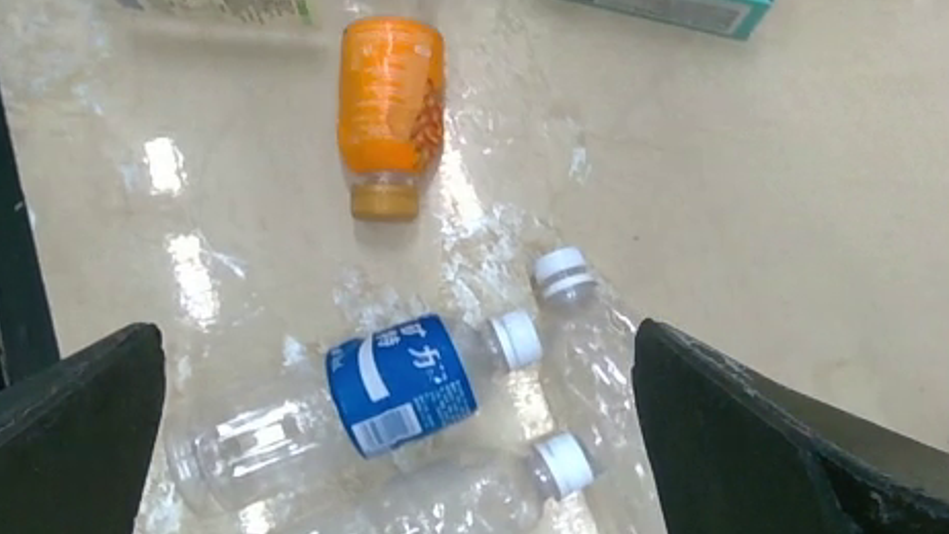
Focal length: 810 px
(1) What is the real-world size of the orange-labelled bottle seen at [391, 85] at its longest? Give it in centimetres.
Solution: 11.6 centimetres
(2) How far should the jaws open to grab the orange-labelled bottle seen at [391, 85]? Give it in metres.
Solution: 0.062 metres
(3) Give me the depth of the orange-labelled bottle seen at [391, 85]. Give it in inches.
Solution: 18.3 inches
